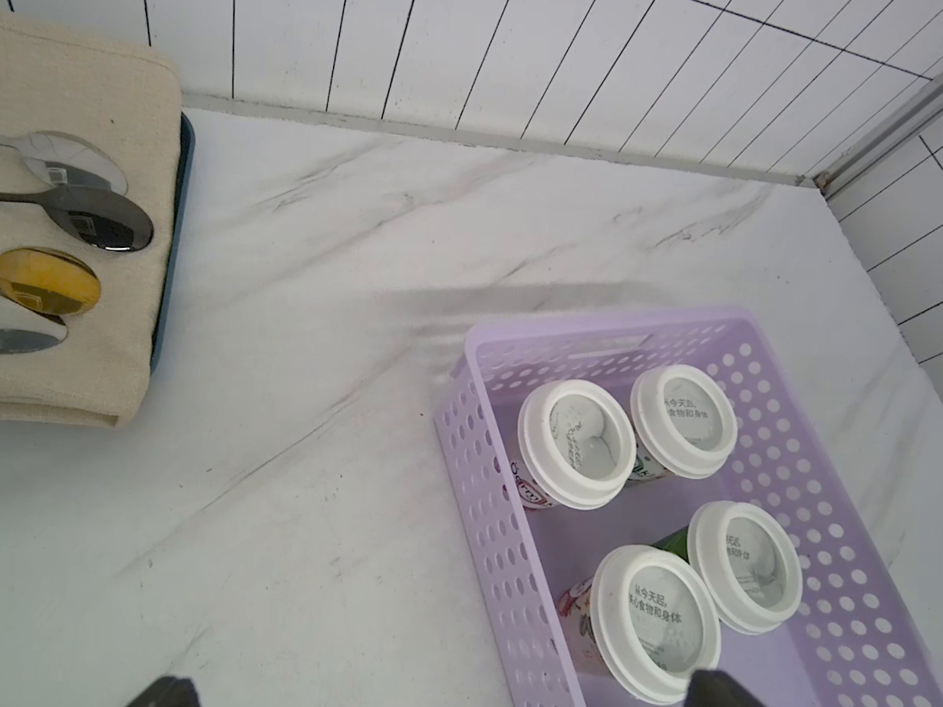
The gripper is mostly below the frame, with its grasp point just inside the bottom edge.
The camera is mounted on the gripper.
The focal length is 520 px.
Input: Could you estimate how far the cream cloth at pixel (48, 64) is from the fingertips of the gripper, in cm?
Output: About 40.7 centimetres
